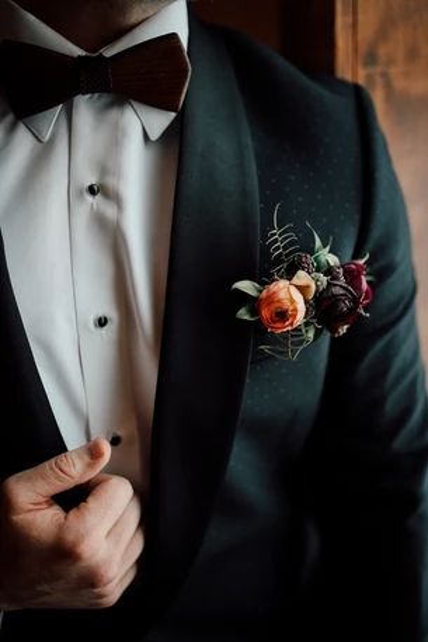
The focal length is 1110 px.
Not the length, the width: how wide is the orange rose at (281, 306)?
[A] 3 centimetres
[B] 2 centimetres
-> [A]
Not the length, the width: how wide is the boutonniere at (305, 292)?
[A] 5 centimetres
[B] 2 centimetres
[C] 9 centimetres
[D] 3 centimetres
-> [C]
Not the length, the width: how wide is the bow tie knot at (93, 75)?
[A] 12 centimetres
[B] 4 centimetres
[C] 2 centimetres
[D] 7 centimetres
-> [C]
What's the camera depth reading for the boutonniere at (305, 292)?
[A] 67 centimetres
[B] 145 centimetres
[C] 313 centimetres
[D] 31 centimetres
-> [A]
